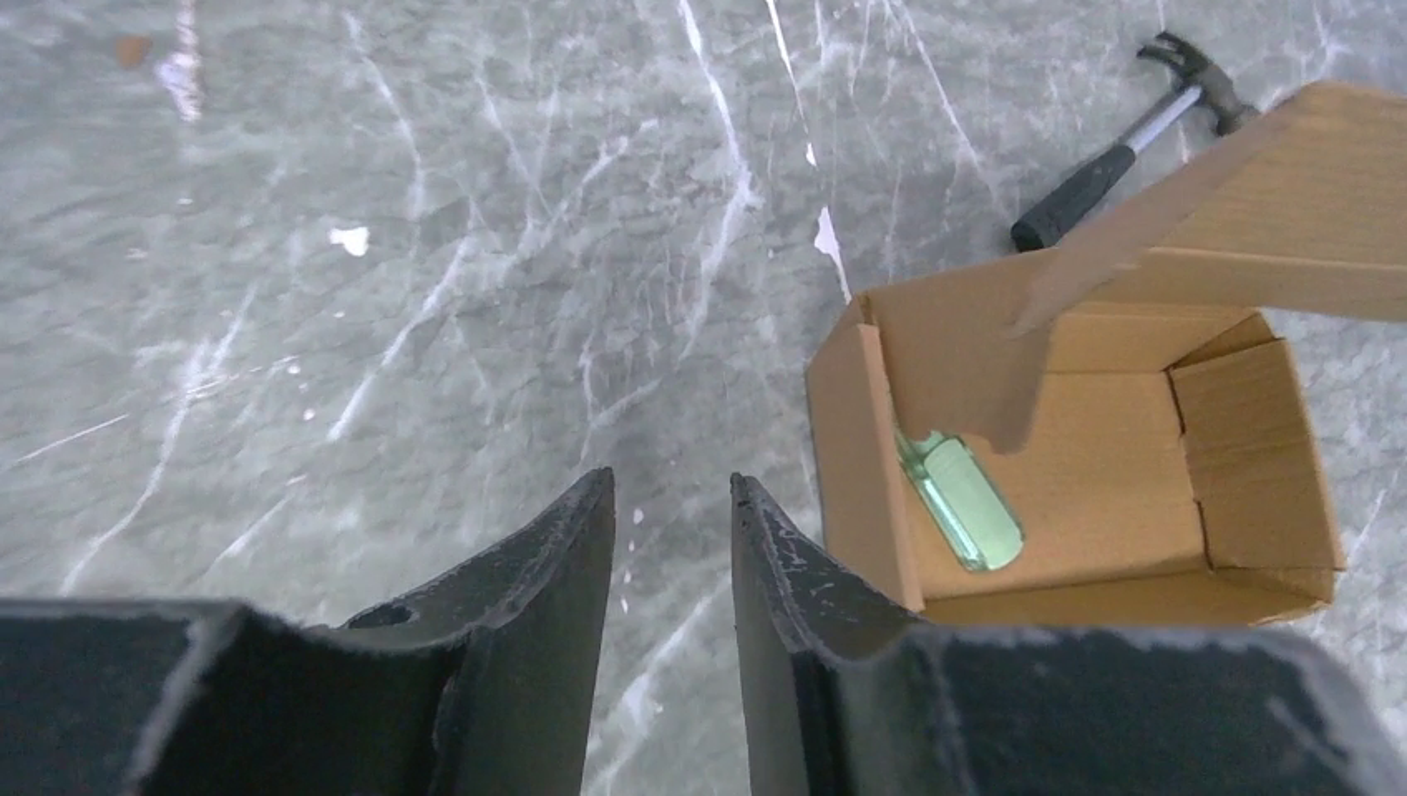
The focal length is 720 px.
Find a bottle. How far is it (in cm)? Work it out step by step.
Location: (974, 518)
Edges: (929, 510), (986, 475)
Apparent size = sqrt((986 - 929)**2 + (510 - 475)**2) = 67 px
Actual size ~ 2.5 cm
Depth = focal length * actual size / apparent size = 720 * 2.5 / 67 = 26.9 cm
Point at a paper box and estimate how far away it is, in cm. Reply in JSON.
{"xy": [1092, 355], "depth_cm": 29.2}
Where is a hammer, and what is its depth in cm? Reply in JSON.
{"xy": [1203, 90], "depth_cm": 35.3}
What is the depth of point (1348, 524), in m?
0.329
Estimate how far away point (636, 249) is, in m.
0.271
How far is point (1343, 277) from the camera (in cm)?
17.1
